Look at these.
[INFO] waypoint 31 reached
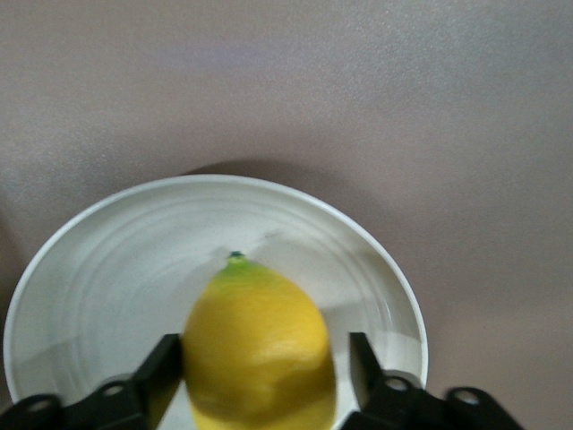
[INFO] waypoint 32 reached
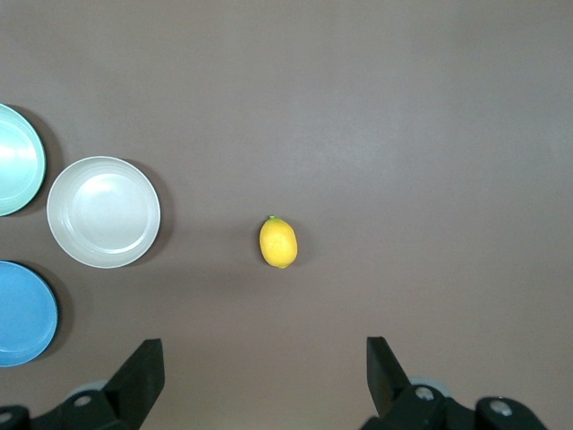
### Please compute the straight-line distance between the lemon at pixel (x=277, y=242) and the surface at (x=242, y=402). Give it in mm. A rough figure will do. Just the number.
340

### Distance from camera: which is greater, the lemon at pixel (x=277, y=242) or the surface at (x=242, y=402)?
surface at (x=242, y=402)

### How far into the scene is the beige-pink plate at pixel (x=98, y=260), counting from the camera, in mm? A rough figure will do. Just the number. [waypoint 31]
165

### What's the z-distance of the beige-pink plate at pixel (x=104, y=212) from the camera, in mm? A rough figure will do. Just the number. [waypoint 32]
623

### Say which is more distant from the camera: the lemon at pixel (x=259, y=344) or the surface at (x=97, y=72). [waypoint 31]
surface at (x=97, y=72)

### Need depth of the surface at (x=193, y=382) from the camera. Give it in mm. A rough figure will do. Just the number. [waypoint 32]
665

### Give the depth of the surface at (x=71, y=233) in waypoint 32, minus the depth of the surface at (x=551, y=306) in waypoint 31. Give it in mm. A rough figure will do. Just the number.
429

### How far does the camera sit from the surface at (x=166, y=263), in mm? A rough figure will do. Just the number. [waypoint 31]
172

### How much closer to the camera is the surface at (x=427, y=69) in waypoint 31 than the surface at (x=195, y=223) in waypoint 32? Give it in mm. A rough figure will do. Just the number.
477

